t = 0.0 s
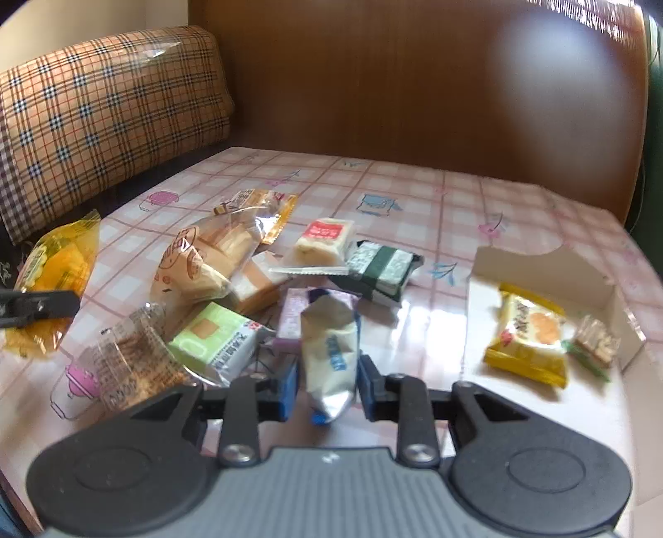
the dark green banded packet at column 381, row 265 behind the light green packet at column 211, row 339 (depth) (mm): 56
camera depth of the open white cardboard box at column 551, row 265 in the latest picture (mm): 225
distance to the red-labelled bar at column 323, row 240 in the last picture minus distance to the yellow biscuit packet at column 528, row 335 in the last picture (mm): 53
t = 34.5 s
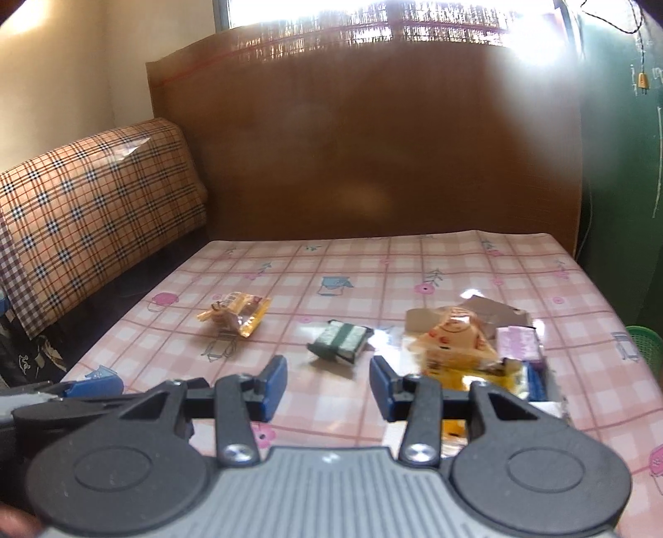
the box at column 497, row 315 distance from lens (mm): 320
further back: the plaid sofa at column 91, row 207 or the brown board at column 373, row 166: brown board
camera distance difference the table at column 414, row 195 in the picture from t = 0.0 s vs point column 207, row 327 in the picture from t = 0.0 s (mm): 200
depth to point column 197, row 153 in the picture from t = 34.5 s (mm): 1035
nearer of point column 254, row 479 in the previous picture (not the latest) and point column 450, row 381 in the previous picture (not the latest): point column 254, row 479 in the previous picture (not the latest)
